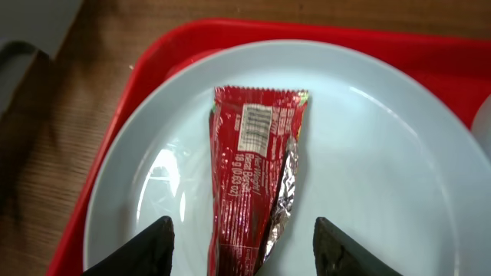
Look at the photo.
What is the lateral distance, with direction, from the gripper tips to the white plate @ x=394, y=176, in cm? It's 8.2 centimeters to the right.
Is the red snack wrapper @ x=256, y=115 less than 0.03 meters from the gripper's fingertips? Nope.
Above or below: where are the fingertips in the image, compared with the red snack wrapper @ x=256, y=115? In the image, the fingertips are below the red snack wrapper @ x=256, y=115.
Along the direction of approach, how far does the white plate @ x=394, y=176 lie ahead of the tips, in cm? Looks like 4.2 centimeters.
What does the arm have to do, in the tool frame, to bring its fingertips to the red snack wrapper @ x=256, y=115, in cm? Shift 0.7 centimeters to the right, 2.3 centimeters up and 6.3 centimeters forward.
